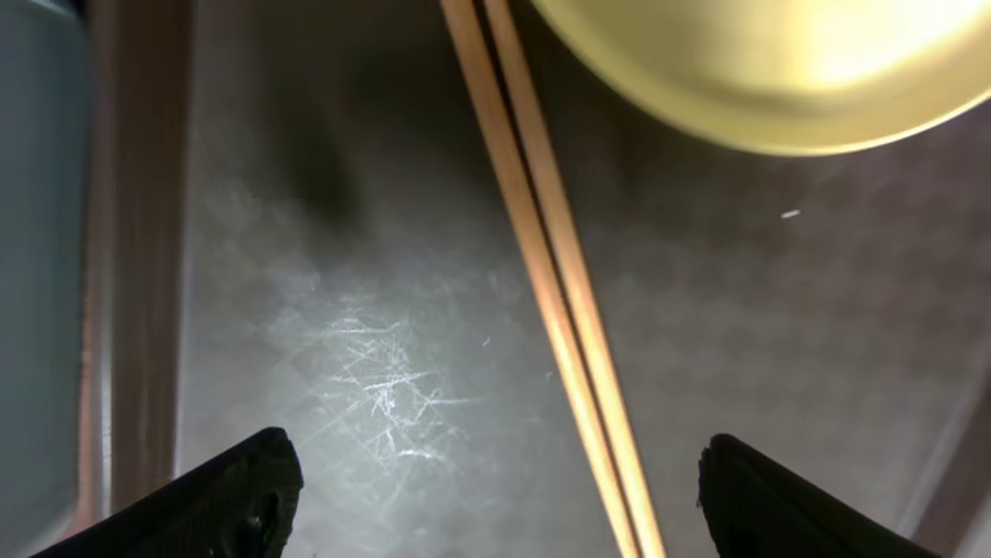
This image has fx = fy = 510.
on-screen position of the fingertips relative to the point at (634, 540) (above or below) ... above
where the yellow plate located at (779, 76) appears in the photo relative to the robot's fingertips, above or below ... above
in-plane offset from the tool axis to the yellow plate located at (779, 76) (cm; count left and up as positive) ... (-8.0, 6.2)
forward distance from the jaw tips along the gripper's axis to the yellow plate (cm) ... 8.2
